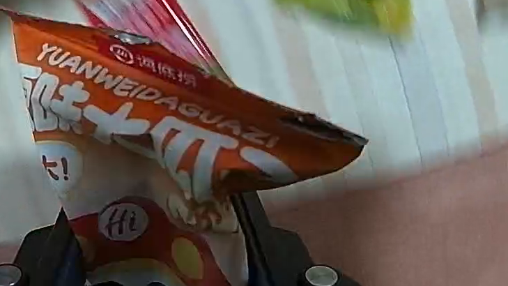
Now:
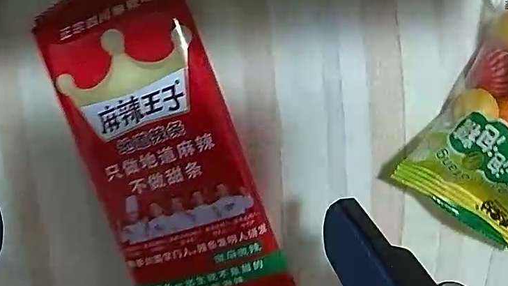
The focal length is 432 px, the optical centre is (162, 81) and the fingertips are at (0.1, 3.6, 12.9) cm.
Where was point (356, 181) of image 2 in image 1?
[256, 9]
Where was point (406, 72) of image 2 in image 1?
out of view
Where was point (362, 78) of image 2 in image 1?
out of view
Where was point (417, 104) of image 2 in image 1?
out of view
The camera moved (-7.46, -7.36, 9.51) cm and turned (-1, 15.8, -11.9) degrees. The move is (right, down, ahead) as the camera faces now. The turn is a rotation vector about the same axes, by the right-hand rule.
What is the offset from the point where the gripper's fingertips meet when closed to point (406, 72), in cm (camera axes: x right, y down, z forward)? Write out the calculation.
Match in image 1: out of view, so can't triangulate
Depth by eye: about 13.4 cm
Right of the camera: about 8.6 cm
Down from the camera: about -0.3 cm
Offset = (right, down, depth) - fingertips = (8.6, -0.3, 13.4) - (0.1, 3.6, 12.9) = (8.5, -3.9, 0.5) cm
Would closing now pinch that exact spot? no
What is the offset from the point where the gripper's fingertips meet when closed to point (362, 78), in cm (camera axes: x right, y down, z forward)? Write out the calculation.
Match in image 1: out of view, so can't triangulate
Depth by eye: about 13.8 cm
Right of the camera: about 6.9 cm
Down from the camera: about -0.1 cm
Offset = (right, down, depth) - fingertips = (6.9, -0.1, 13.8) - (0.1, 3.6, 12.9) = (6.8, -3.7, 0.9) cm
Would closing now pinch that exact spot? no
